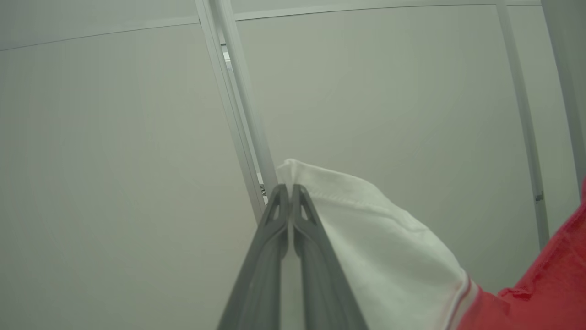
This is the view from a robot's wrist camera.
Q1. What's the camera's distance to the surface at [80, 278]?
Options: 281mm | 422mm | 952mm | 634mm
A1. 422mm

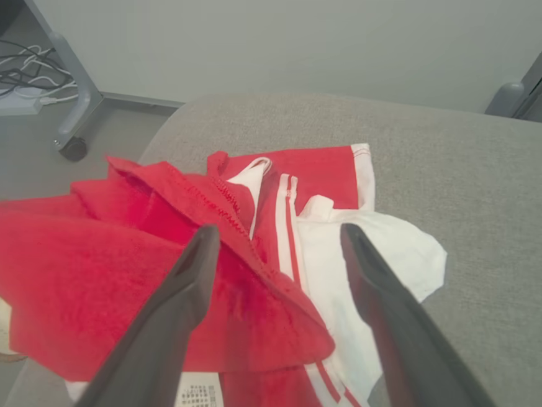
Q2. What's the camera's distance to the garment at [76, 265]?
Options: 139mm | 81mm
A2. 139mm

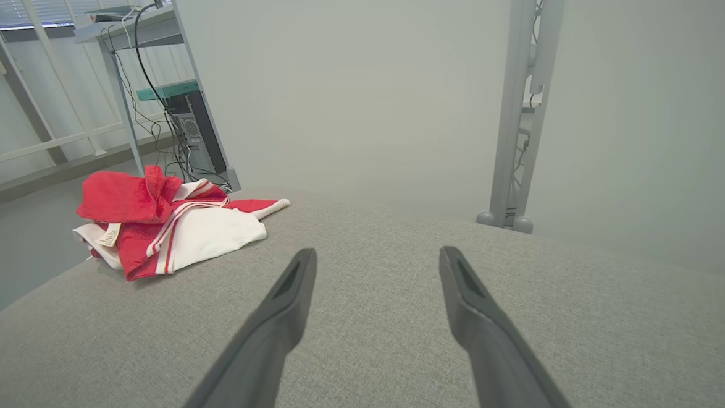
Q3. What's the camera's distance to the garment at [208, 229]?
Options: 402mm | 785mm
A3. 402mm

